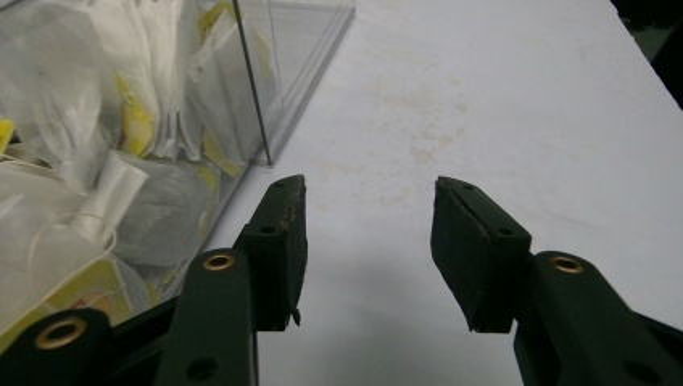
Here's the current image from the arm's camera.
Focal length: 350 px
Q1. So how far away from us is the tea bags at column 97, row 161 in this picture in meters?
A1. 0.099 m

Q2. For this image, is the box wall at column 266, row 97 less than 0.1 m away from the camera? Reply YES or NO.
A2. NO

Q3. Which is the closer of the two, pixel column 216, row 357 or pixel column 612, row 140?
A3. pixel column 216, row 357

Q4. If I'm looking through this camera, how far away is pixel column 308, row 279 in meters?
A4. 0.138 m

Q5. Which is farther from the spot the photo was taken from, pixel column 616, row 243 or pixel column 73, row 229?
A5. pixel column 616, row 243

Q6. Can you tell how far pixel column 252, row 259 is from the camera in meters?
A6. 0.074 m

